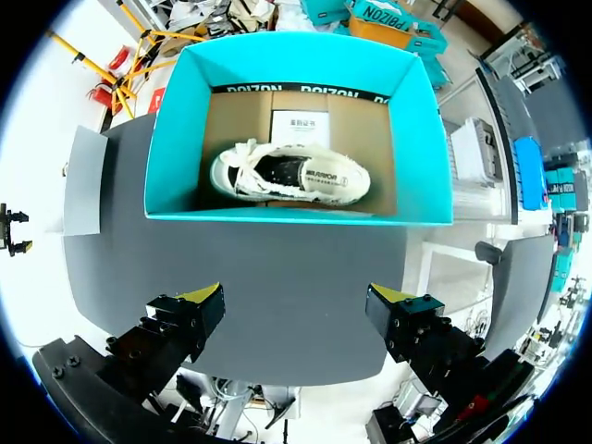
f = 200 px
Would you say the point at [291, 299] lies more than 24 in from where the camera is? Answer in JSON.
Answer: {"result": false}
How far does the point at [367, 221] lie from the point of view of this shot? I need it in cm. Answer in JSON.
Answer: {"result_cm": 19.9}
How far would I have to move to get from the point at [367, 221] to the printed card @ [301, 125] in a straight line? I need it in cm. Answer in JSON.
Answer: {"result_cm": 24.5}
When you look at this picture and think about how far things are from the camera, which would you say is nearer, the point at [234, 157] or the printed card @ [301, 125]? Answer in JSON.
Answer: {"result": "point at [234, 157]"}
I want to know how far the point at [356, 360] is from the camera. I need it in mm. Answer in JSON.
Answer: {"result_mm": 358}
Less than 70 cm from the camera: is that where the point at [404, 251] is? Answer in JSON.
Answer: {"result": true}
